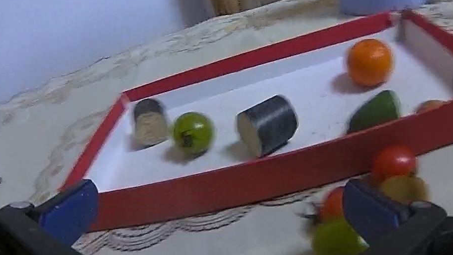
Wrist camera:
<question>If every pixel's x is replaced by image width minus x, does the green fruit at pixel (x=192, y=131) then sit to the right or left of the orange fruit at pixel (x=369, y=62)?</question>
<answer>right</answer>
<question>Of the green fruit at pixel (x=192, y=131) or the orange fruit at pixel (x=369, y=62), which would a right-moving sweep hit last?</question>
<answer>the orange fruit</answer>
